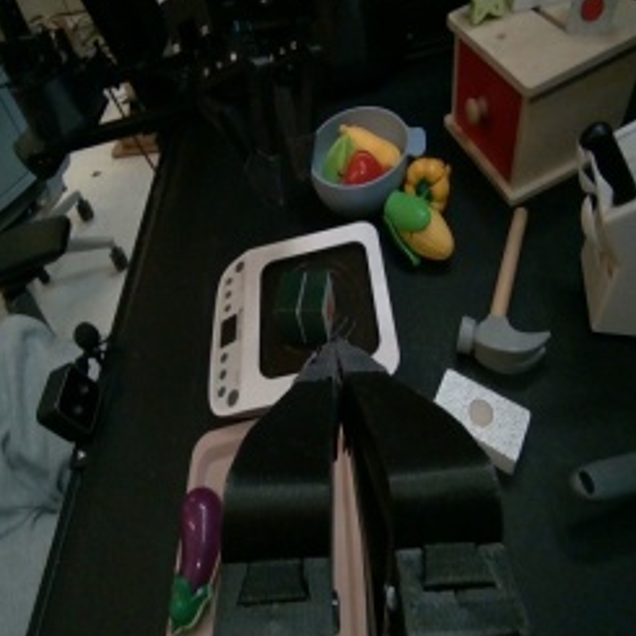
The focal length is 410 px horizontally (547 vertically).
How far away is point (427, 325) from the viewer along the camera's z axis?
422mm

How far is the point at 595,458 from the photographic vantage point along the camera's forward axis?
0.328 metres

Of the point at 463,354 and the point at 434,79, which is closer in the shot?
the point at 463,354

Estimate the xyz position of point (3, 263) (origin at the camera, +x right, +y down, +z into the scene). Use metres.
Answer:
(-0.476, -0.062, 0.611)

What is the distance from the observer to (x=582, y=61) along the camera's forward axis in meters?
0.401

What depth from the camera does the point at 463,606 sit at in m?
0.066

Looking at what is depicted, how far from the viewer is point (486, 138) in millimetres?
505

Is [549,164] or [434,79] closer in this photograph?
[549,164]

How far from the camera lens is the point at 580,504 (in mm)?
313

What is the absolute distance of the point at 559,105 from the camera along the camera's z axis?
432 mm

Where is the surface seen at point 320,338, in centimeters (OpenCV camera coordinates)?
(0.3, 1.6, 41.8)

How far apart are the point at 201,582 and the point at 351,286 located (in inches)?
10.40

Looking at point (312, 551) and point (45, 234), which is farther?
point (45, 234)

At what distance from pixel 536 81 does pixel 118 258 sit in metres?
1.855

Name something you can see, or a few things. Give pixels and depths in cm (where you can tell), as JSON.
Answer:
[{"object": "scale", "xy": [247, 315], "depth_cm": 46.0}, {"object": "hammer", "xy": [502, 310], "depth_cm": 39.1}, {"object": "pink cutting board", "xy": [214, 463], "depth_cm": 38.5}, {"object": "black handle", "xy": [600, 146]}, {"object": "white knife block", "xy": [616, 229], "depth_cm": 31.7}]

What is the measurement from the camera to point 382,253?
1.596 feet

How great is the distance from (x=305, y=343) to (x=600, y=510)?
0.271 m

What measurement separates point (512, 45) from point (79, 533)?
57.6cm
